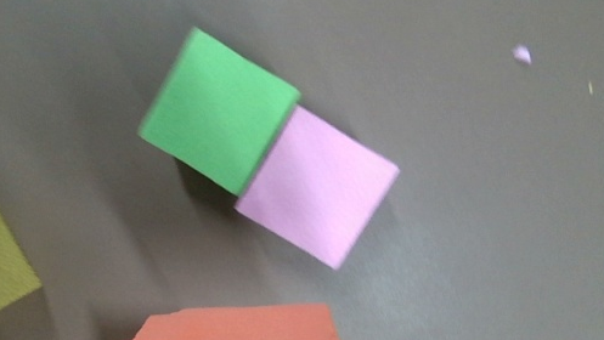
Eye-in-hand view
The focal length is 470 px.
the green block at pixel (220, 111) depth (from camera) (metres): 0.23
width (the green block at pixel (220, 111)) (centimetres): 6
